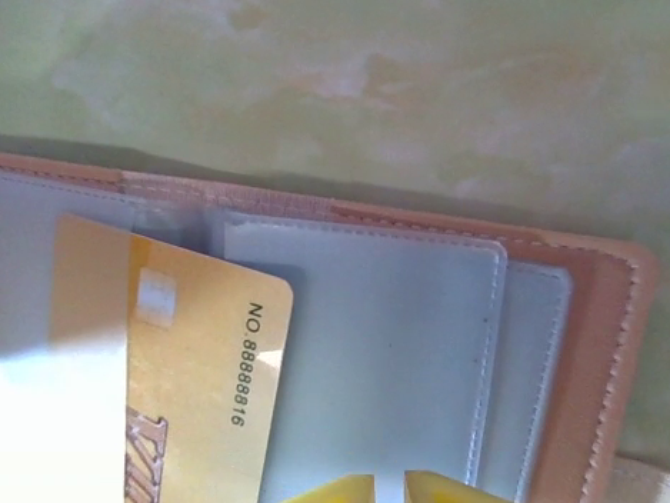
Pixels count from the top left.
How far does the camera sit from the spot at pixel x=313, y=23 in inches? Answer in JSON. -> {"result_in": 4.2}
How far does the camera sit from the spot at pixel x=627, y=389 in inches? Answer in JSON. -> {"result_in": 3.9}
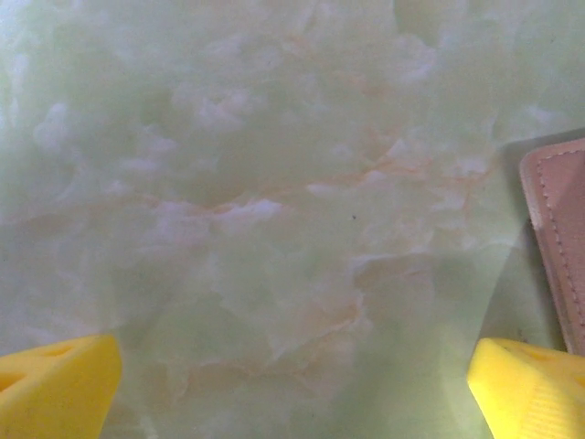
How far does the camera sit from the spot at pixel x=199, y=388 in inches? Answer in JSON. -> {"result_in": 3.8}
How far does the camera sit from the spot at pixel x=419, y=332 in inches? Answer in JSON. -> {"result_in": 3.7}
